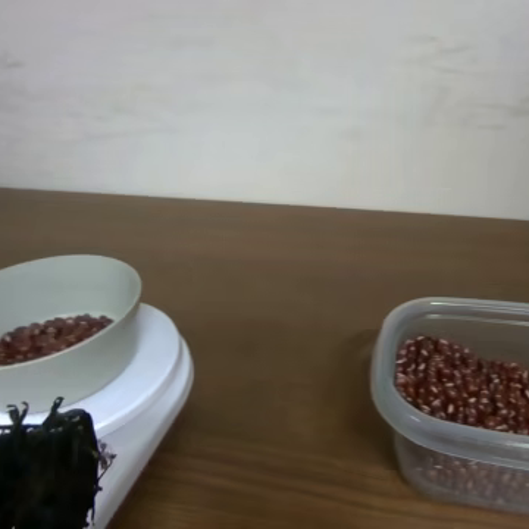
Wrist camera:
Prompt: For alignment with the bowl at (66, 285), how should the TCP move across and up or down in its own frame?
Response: To center the bowl at (66, 285) on the tool axis, the gripper moves 0.192 m left and 0.085 m down.

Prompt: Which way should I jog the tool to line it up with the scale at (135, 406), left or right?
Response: With the gripper as reference, the scale sits to the left.

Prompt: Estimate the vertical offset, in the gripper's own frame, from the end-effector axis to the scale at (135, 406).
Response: The up/down move of the end effector in its own frame that lines it up with the scale at (135, 406) is 0.123 m down.

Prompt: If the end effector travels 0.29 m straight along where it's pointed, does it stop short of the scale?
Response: no

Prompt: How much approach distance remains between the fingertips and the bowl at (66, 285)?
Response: Along the gripper's pointing direction, the bowl at (66, 285) lies ahead of the fingertips by 0.229 m.

